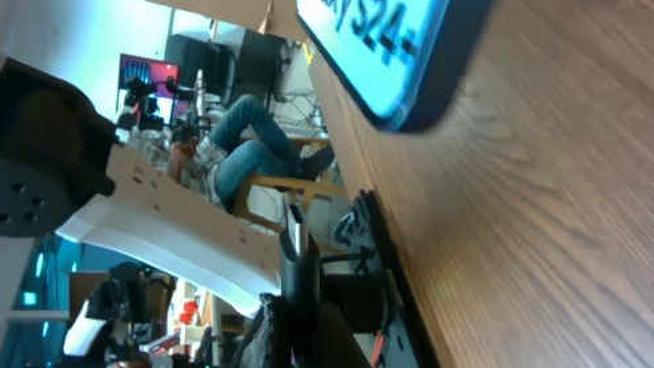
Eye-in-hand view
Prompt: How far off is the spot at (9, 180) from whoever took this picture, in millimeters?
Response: approximately 224mm

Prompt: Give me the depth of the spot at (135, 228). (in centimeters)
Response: approximately 28.9cm

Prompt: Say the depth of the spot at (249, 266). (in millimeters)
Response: approximately 351mm

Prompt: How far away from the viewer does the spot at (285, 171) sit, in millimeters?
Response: approximately 2081mm

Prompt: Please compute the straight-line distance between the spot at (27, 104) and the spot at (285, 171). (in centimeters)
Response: approximately 183.6cm

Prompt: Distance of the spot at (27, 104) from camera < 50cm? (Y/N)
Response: Y

